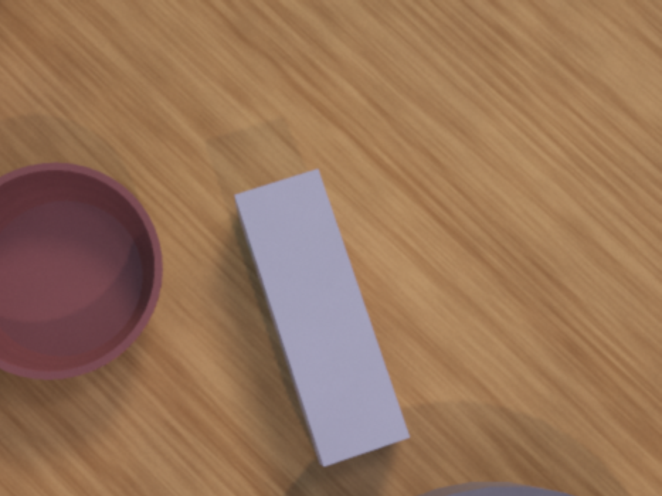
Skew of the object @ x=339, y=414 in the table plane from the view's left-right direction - 71°
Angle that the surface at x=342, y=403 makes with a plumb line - 90°
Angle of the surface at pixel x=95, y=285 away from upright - 90°
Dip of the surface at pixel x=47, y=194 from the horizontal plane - 61°
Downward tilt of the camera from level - 79°
